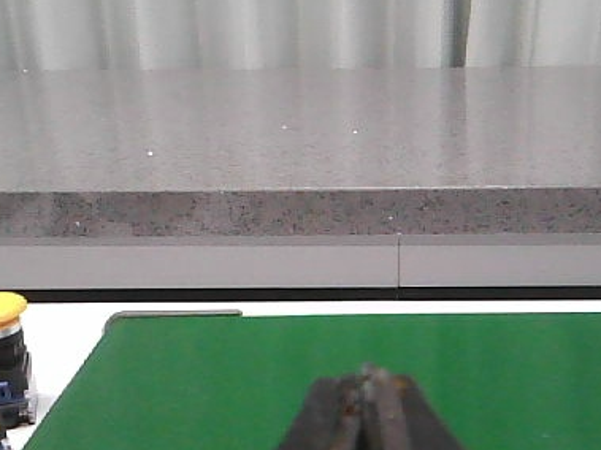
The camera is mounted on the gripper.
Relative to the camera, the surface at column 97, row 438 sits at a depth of 34.6 cm.
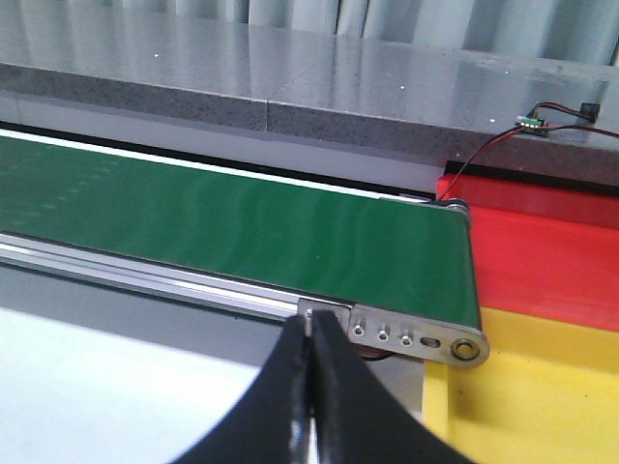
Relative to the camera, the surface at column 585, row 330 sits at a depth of 34.6 cm.
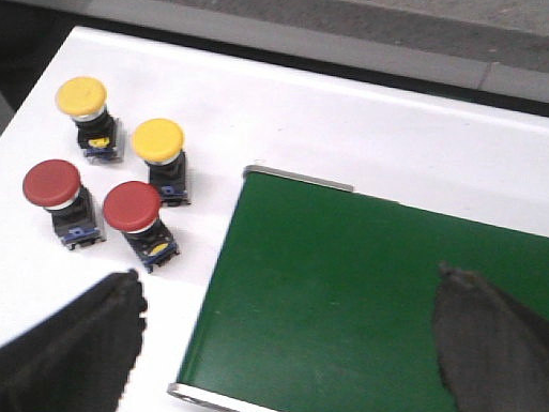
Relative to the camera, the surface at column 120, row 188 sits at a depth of 36.2 cm.
